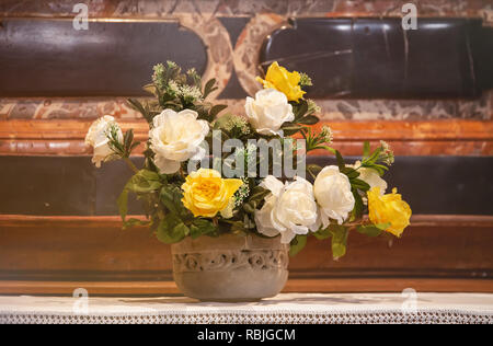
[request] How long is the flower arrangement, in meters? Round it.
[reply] about 0.5 m
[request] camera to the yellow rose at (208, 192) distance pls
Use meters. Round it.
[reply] about 1.2 m
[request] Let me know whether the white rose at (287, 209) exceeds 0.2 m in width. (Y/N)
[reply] N
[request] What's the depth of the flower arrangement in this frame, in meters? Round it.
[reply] about 1.3 m
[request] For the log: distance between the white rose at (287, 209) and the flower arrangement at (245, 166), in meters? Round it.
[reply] about 0.1 m
